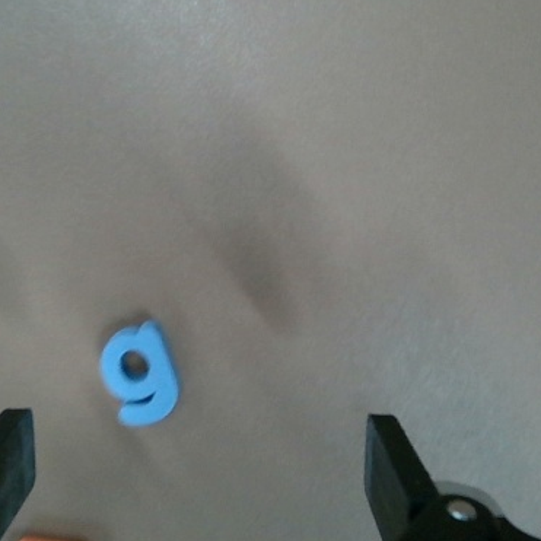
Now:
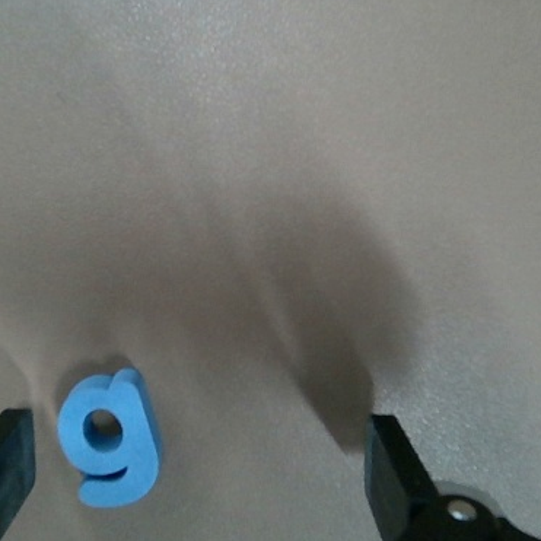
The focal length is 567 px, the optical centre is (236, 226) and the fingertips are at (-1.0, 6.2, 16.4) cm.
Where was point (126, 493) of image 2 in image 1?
[152, 414]
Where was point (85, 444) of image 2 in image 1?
[121, 377]
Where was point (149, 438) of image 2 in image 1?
[170, 372]
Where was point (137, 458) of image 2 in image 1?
[161, 387]
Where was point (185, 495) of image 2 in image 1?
[199, 416]
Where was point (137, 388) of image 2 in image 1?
[159, 334]
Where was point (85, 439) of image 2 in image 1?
[120, 374]
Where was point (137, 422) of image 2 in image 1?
[160, 359]
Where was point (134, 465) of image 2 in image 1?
[159, 393]
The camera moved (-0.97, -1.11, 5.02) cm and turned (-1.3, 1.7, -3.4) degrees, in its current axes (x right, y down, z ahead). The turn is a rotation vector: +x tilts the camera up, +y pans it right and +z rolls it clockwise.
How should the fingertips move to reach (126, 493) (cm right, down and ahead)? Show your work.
In image 1: (152, 414)
Lens distortion: small
With the camera's turn undone = (152, 414) rotated by (1.3, -1.7, 3.4) degrees = (125, 395)
Disparity in y = 395 - 493 = -98 px
Pixels from centre = 395 - 226 = 169 px
Depth = (focal length * move down - pixels from centre * move ahead) / disparity = (567 * (-1.11) - 169 * 5.02) / (-98) = (-629.37 - 848.38) / (-98) = -1477.75 / (-98) = 15.1 cm
Right of the camera = (x - centre x) * depth / focal length = (126 - 236) * 15.1 / 567 = -2.9 cm
Down from the camera = (y - centre y) * depth / focal length = (493 - 226) * 15.1 / 567 = 7.1 cm
Offset = (right, down, depth) - fingertips = (-2.9, 7.1, 15.1) - (-1.0, 6.2, 16.4) = (-1.9, 0.9, -1.3) cm
Would closing now pinch that exact spot? yes
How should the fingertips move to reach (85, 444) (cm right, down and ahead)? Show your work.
In image 1: (121, 377)
Lens distortion: small
With the camera's turn undone = (121, 377) rotated by (1.3, -1.7, 3.4) degrees = (96, 357)
Disparity in y = 357 - 444 = -87 px
Pixels from centre = 357 - 226 = 131 px
Depth = (focal length * move down - pixels from centre * move ahead) / disparity = (567 * (-1.11) - 131 * 5.02) / (-87) = (-629.37 - 657.62) / (-87) = -1286.99 / (-87) = 14.8 cm
Right of the camera = (x - centre x) * depth / focal length = (85 - 236) * 14.8 / 567 = -3.9 cm
Down from the camera = (y - centre y) * depth / focal length = (444 - 226) * 14.8 / 567 = 5.7 cm
Offset = (right, down, depth) - fingertips = (-3.9, 5.7, 14.8) - (-1.0, 6.2, 16.4) = (-2.9, -0.5, -1.6) cm
Would closing now pinch that exact spot? maybe
